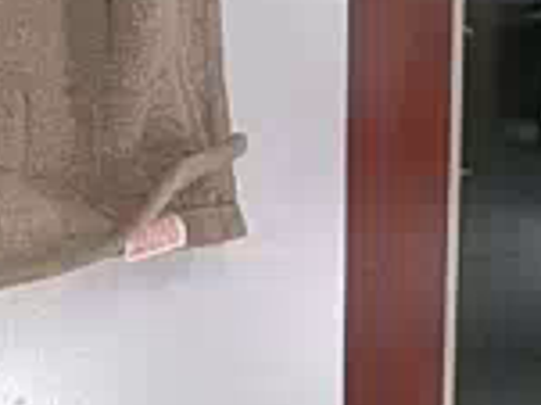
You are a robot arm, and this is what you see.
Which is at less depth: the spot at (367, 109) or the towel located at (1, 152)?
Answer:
The towel located at (1, 152)
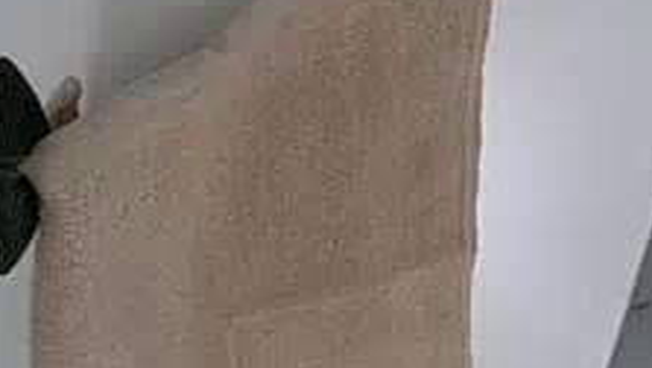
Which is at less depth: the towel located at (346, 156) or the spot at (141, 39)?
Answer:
The spot at (141, 39)
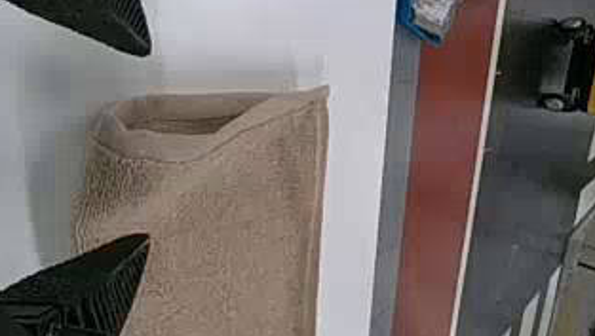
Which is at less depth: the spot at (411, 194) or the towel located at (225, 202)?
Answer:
The towel located at (225, 202)
